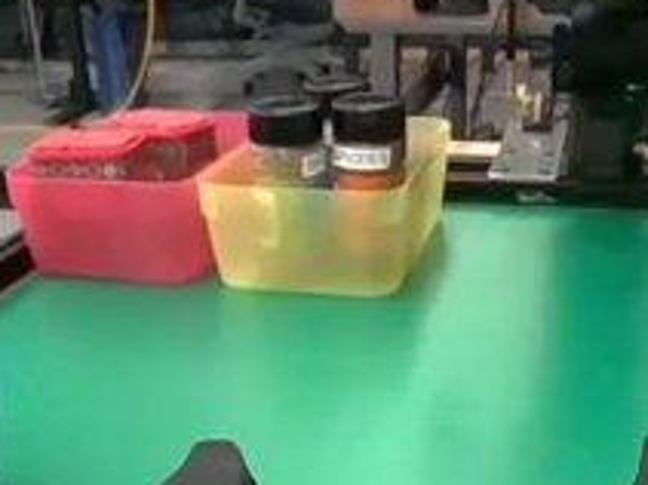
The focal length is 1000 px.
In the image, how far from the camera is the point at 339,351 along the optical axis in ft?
1.797

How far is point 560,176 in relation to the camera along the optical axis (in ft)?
2.477

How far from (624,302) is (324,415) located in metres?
0.210

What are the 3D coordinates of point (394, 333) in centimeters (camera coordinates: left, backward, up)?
(-4.0, -56.2, -5.2)

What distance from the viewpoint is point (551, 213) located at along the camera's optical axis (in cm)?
72.5

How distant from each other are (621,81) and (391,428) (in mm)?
388

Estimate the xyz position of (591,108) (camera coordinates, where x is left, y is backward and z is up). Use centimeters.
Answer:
(-20.0, -75.0, 9.9)

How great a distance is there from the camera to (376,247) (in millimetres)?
584

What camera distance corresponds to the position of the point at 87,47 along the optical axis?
4.211 meters

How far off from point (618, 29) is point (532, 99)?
10.5cm

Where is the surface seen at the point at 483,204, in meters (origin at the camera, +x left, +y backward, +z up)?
(-0.121, -0.753, 0.028)

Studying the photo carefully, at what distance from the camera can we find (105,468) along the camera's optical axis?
17.72 inches

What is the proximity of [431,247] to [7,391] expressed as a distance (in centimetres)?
29.6

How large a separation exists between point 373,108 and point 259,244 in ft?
0.344

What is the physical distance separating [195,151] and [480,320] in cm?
23.0

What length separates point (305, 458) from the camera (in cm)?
45.0

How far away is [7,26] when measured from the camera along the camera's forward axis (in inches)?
173.18

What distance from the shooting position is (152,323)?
23.37 inches
